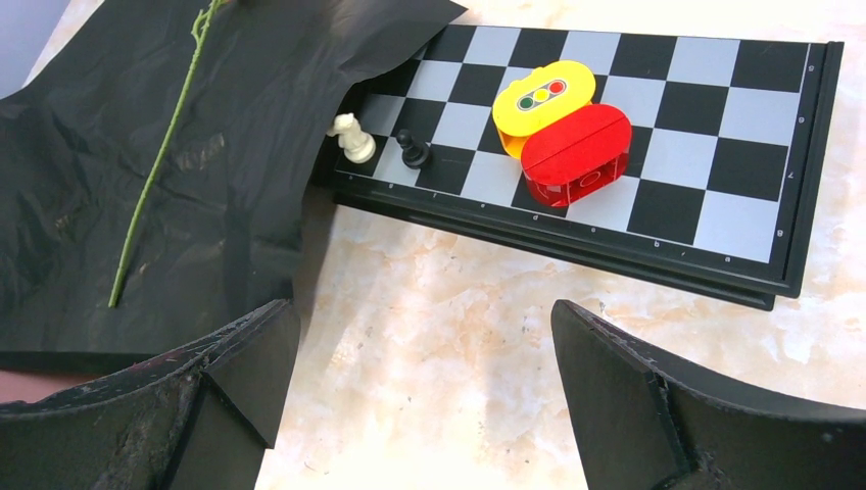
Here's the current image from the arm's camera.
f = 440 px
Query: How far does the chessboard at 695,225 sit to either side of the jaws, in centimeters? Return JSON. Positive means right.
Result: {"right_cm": 15.3}
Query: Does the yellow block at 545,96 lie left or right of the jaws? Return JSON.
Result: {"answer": "right"}
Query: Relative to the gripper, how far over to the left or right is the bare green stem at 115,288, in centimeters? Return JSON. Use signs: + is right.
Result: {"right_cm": -30.2}
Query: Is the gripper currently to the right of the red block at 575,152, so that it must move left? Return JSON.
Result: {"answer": false}
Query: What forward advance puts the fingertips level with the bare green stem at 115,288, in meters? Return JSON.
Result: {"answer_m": 0.163}
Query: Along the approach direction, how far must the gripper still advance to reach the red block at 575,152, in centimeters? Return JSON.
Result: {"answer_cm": 12.3}
